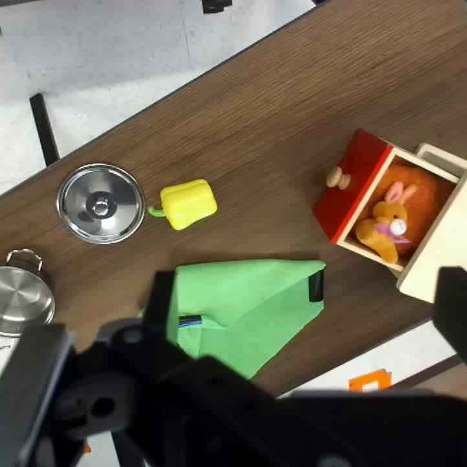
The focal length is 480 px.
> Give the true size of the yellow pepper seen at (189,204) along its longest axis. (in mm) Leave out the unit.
72
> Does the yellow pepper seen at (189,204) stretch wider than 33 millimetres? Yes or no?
Yes.
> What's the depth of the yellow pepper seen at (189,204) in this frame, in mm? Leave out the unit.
546
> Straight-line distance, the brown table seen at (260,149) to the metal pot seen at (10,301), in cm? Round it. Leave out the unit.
36
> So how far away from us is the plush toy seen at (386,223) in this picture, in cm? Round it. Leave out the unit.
45
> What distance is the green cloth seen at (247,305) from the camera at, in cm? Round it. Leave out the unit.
61
